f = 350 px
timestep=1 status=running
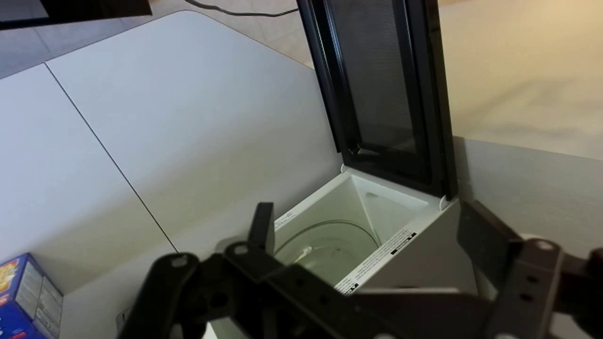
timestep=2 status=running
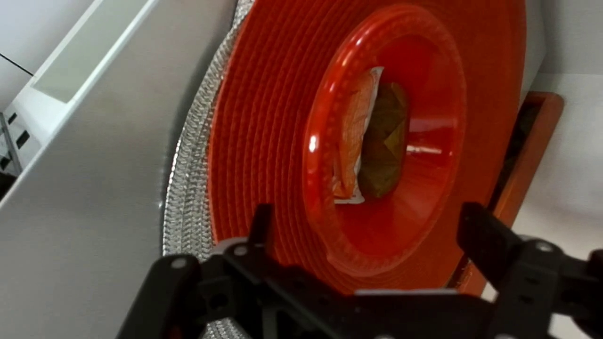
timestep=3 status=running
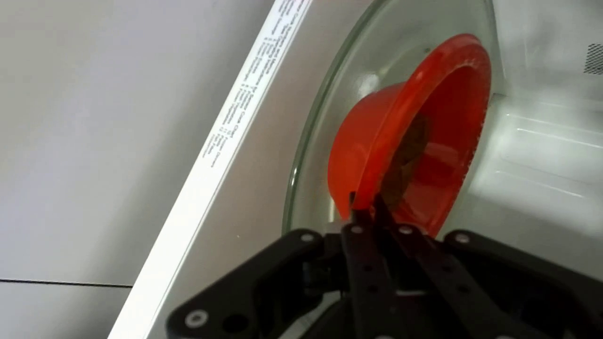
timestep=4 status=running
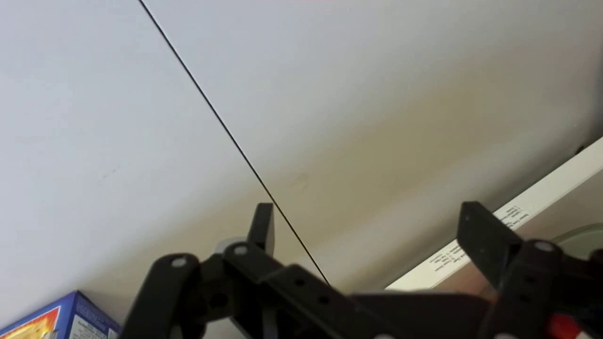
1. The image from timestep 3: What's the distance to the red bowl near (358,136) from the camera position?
17.5 cm or so.
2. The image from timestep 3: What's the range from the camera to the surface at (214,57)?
About 23.7 cm.
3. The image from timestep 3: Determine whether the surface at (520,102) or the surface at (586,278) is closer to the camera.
The surface at (586,278), it seems.
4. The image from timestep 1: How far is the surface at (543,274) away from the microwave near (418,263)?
About 48.4 cm.
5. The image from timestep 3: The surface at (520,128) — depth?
Somewhere near 52.6 cm.
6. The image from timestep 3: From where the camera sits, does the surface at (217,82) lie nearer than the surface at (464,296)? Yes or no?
No
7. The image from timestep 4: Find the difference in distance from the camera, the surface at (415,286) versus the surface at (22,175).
Roughly 13.9 cm.
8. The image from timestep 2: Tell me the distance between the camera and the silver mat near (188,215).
Somewhere near 17.4 cm.
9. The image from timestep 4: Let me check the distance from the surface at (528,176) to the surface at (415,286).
Looks like 21.0 cm.
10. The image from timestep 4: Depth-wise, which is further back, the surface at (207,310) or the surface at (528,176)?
Probably the surface at (528,176).
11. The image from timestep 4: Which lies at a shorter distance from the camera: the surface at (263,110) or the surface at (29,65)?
Looks like the surface at (29,65).
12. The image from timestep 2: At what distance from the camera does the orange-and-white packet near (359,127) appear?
Roughly 21.1 cm from the viewpoint.
